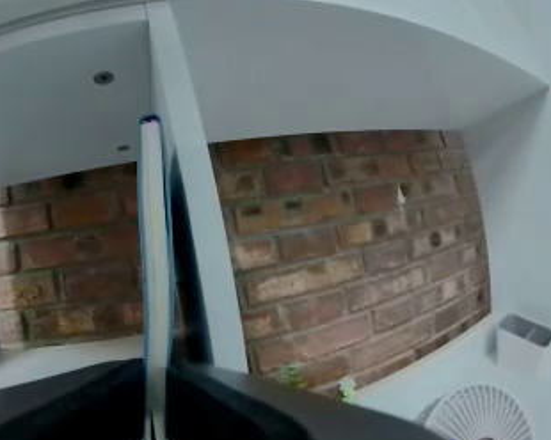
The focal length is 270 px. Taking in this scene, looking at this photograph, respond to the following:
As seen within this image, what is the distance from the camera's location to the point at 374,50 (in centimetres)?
25.6

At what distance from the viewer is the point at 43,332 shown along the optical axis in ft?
0.945

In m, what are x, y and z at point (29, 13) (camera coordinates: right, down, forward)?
(-0.123, -0.126, 0.088)

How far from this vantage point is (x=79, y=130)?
0.197 metres

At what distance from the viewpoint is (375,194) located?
1.889 ft

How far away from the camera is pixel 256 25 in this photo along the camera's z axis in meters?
0.182

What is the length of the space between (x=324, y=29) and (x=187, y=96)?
153 mm

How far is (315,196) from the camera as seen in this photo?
51.3 cm

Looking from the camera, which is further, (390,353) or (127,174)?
(390,353)

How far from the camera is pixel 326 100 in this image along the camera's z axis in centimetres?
34.3

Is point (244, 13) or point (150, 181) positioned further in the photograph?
point (244, 13)

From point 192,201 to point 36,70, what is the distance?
14.0cm

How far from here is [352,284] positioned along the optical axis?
523 millimetres

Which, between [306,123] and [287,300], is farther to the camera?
[287,300]

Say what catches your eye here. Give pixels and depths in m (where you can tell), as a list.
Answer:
- upright divider (198,247): 0.115 m
- blue book (153,282)

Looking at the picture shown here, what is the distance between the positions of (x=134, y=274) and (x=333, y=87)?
37.0 cm

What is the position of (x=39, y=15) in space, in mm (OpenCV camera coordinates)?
(-119, -125, 92)

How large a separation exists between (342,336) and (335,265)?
0.432 feet
